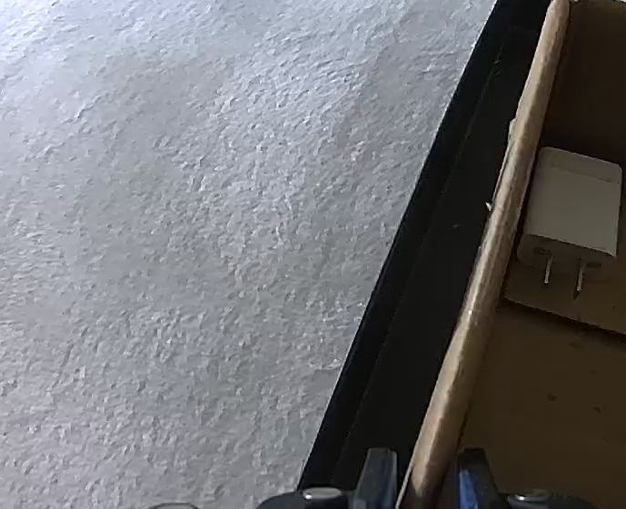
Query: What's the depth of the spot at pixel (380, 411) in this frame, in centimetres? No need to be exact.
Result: Around 23 cm
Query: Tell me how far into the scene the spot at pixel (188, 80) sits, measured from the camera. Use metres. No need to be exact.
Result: Around 0.34 m
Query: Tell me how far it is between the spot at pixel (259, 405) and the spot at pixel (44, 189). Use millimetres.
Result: Around 160 mm
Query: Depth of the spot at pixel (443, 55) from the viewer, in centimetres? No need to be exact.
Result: Around 33 cm
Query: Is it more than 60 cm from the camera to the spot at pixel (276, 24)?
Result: No
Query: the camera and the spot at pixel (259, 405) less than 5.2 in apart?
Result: No
